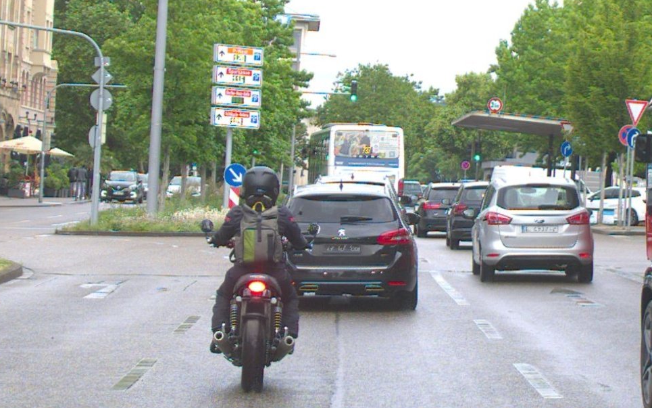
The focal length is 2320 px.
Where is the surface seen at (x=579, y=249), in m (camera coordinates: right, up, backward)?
(3.70, -0.65, -33.79)

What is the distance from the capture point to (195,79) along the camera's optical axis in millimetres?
64585

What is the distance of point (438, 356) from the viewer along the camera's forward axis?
20352 mm

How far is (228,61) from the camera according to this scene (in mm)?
64980

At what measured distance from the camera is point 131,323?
24.0 m

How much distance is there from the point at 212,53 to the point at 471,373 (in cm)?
4694

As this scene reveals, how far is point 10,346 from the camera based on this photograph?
20.6 metres

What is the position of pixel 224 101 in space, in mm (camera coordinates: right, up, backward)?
(-2854, 2863, -65079)

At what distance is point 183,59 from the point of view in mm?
62573

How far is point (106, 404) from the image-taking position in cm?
1555

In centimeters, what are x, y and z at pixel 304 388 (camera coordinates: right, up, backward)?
(-16, -135, -1701)

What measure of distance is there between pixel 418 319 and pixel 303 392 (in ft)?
29.6

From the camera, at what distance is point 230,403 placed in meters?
15.8

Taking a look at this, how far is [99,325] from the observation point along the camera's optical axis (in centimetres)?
2372
